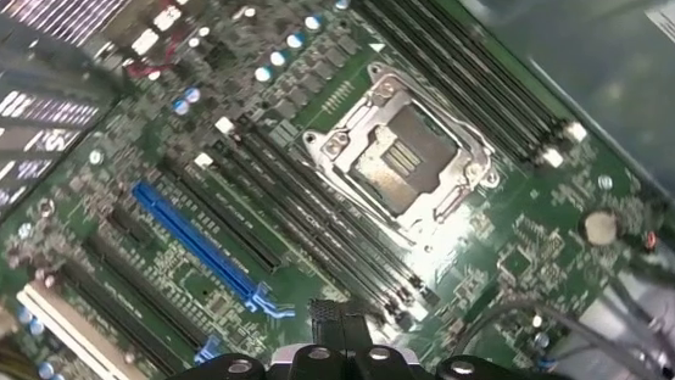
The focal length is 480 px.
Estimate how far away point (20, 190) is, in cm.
26.8
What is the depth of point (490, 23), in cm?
28.8
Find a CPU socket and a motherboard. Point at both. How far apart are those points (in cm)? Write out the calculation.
CPU socket: at (399, 155), depth: about 28.7 cm
Motherboard: at (336, 140), depth: about 28.2 cm
Offset across the image: about 3.8 cm
Depth offset = 28.7 - 28.2 = 0.5 cm
Total distance = sqrt(offset across the image^2 + depth offset^2) = sqrt(3.8^2 + 0.5^2) = 3.8 cm
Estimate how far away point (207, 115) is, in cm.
28.5
